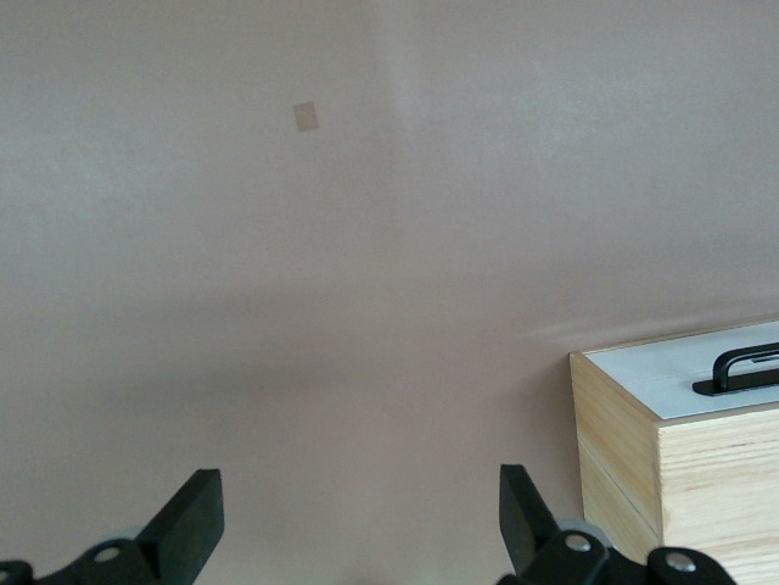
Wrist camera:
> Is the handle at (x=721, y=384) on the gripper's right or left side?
right
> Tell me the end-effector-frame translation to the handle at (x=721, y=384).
right by 31.1 centimeters, then down by 4.0 centimeters, then forward by 26.3 centimeters
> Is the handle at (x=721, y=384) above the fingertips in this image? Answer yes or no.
yes
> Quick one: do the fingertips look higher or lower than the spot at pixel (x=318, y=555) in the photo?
higher
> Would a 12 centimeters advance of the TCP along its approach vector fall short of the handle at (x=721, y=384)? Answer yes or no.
yes
